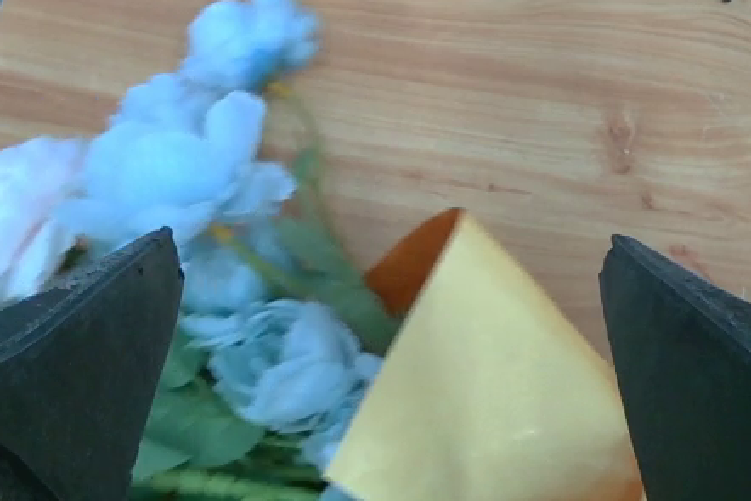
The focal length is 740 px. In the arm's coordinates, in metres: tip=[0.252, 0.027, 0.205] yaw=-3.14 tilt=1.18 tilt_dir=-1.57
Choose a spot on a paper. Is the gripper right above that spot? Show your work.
Paper: at (498, 410)
Spot straight below the gripper: (387, 323)
Gap right in the picture: about 0.033 m
Gap up in the picture: about -0.034 m
Picture right, in the arm's axes = (cos(yaw), sin(yaw)) = (cos(-3.14), sin(-3.14)) = (-1.000, -0.002)
Picture up, in the arm's axes = (-sin(yaw), cos(yaw)) = (0.002, -1.000)
Move = gap right * picture right + gap up * picture up = 0.033 * (-1.000, -0.002) + (-0.034) * (0.002, -1.000) = (-0.033, 0.034) m
Goal = tip + move = (0.252, 0.027) + (-0.033, 0.034) = (0.219, 0.061) m
Distance to move = sqrt((-0.033)^2 + 0.034^2) = 0.047 m
Lined up (within 0.02 m)? 0.047 >= 0.02, so no
